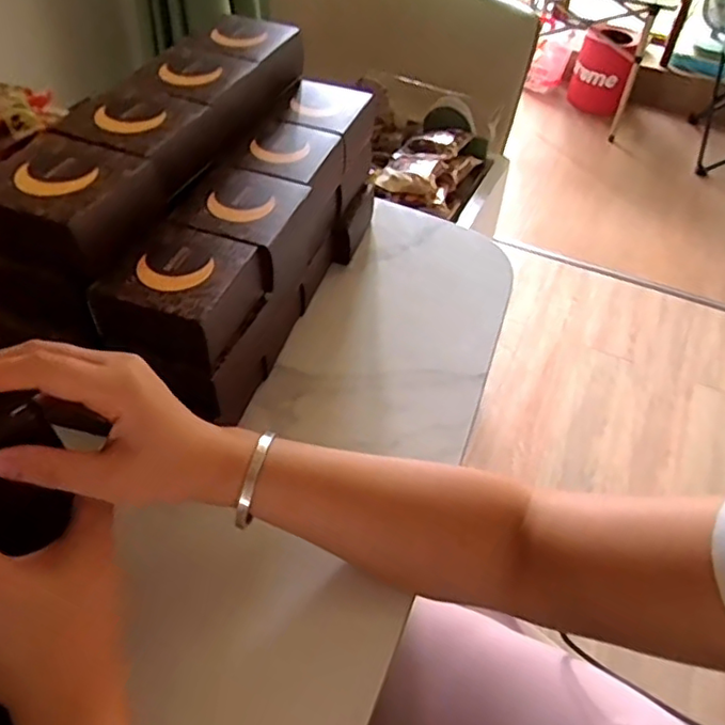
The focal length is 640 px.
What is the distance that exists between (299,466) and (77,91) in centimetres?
126.3

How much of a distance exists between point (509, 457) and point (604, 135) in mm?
1295

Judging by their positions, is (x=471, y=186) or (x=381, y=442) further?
(x=471, y=186)

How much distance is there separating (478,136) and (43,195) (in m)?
0.701

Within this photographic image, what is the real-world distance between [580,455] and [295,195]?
1066mm

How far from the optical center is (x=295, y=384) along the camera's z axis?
1.821 ft

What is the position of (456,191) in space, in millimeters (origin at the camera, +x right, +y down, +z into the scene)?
(139, -252, 932)

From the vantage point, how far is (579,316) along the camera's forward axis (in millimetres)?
1633

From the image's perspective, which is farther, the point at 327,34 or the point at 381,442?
the point at 327,34

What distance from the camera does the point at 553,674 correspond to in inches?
22.68

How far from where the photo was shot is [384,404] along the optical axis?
1.776ft

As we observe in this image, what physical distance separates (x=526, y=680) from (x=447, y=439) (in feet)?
0.815

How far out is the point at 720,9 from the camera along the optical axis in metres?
1.968

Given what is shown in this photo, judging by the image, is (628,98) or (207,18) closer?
(207,18)

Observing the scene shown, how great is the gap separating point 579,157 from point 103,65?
1.384 metres

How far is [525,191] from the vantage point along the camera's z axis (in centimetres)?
190.2

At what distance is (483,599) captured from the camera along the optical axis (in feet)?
1.390

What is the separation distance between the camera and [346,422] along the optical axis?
0.528 m

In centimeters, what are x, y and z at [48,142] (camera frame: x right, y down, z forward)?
(-21.7, -15.3, 44.9)

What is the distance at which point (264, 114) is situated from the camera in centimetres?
57.6

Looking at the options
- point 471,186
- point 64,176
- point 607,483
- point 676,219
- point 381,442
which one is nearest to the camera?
point 64,176

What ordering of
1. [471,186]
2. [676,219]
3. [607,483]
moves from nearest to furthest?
[471,186] < [607,483] < [676,219]

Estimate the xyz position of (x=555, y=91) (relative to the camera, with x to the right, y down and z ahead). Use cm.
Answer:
(68.8, -96.6, 223.7)
